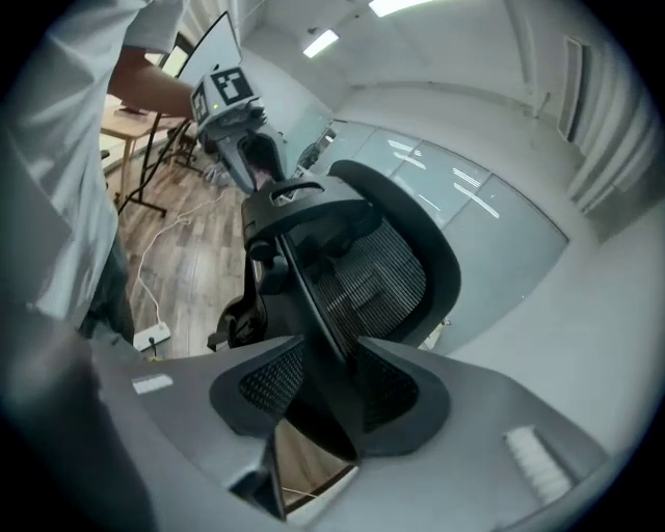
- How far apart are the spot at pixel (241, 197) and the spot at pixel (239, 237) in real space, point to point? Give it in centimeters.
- ~96.7 centimeters
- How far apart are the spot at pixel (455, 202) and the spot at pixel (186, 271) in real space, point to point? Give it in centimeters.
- ~251.5 centimeters
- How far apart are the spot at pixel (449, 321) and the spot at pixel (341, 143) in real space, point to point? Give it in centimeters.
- ~361.9 centimeters
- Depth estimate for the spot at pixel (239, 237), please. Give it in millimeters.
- ~1505 millimeters
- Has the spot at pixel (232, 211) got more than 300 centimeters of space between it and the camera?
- No
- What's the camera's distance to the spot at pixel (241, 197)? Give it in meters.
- ~2.063 meters
